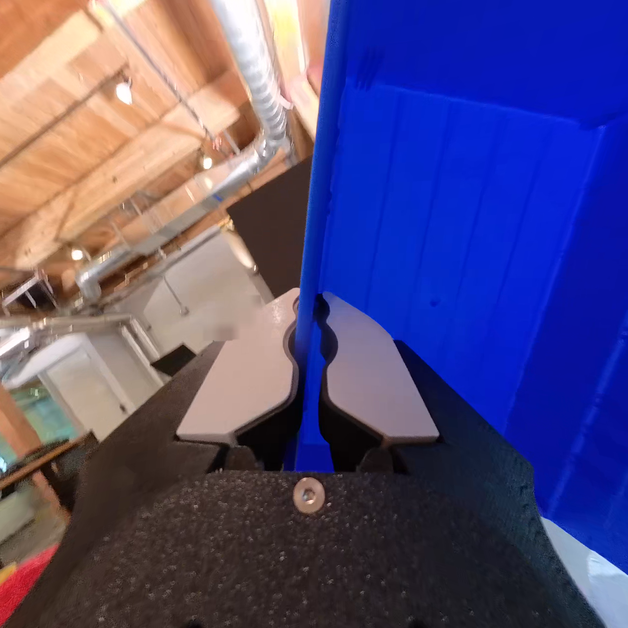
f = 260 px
Between the spot at pixel (368, 352) and the spot at pixel (138, 73), the lens is nearest to the spot at pixel (368, 352).
From the lens, the spot at pixel (567, 40) is about 13 cm away.
The range from the camera to the spot at pixel (331, 124) is 9 cm.
